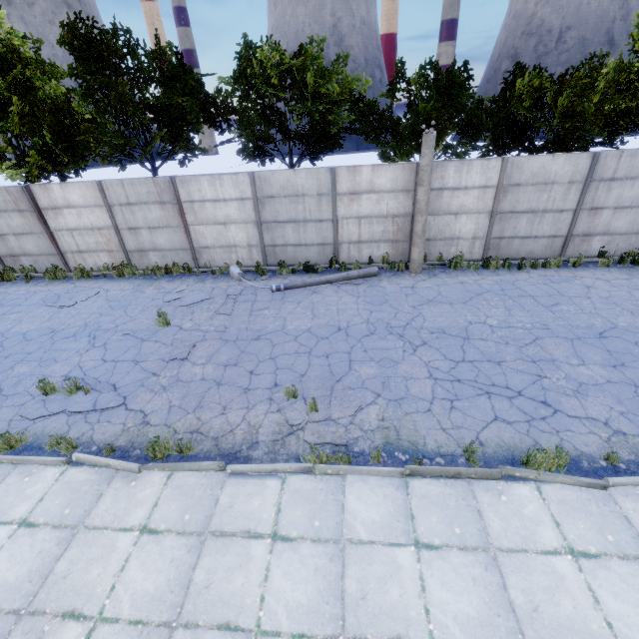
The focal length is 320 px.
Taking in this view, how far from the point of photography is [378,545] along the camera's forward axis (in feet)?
14.5

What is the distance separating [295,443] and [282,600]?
229 cm

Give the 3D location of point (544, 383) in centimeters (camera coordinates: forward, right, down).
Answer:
(685, 483, 138)

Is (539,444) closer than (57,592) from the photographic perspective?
No

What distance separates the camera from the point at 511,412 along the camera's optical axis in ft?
20.5

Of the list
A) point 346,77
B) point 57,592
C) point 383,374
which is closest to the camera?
point 57,592

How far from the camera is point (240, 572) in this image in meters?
4.25

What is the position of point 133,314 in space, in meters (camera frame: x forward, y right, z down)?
(10.73, -6.25, -0.18)

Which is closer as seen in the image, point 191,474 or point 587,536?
point 587,536

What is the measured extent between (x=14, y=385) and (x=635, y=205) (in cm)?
2001

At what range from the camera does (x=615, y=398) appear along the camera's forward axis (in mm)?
6387

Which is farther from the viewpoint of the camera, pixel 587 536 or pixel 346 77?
pixel 346 77

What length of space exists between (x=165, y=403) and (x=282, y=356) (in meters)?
2.85

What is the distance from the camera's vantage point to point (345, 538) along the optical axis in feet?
14.8

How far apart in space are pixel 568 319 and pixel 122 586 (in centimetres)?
1116

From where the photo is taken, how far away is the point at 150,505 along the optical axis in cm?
509

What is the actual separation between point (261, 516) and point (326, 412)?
7.39 feet

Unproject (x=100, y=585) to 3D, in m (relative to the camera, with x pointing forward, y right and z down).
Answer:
(4.21, -2.89, 3.51)

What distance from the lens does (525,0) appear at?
61281mm

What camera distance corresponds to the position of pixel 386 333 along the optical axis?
8.82 metres

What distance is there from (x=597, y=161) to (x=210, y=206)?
13750mm

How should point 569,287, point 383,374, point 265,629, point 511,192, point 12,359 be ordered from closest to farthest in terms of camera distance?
point 265,629 → point 383,374 → point 12,359 → point 569,287 → point 511,192

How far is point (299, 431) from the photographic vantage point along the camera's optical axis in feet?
20.2
